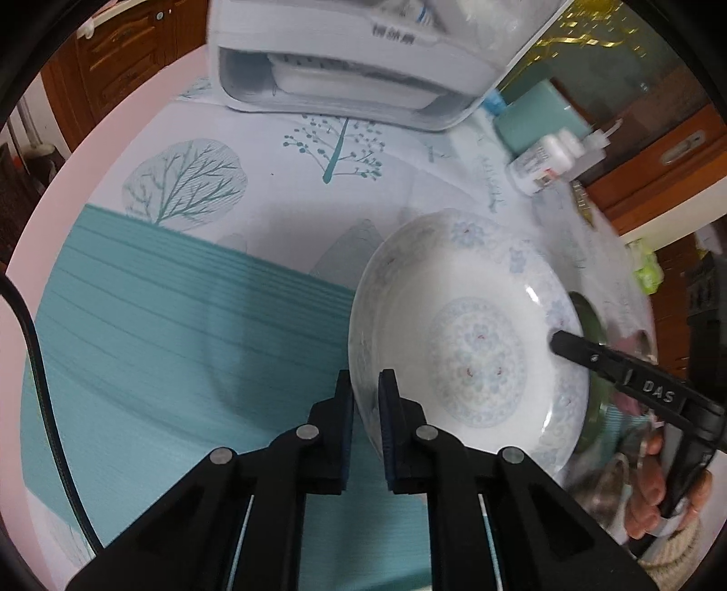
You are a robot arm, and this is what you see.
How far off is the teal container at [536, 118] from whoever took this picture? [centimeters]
24.2 centimeters
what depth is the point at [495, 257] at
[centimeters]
18.2 centimeters
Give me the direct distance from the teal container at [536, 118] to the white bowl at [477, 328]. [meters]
0.302 meters
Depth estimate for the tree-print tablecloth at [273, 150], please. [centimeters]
17.7 centimeters
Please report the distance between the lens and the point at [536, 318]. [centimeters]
17.8 centimeters
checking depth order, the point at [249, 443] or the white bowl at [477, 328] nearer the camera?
The point at [249, 443]
